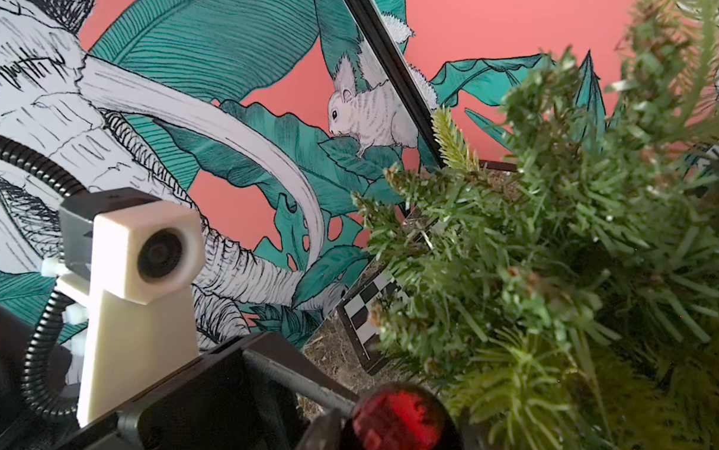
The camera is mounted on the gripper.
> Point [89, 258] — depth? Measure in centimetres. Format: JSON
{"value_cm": 14}
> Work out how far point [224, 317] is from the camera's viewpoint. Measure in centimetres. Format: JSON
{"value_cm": 70}
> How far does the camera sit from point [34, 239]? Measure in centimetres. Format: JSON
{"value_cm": 55}
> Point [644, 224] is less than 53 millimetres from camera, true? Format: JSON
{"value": false}
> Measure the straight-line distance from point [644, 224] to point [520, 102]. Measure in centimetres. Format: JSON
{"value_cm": 5}
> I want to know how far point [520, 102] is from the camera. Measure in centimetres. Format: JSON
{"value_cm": 10}
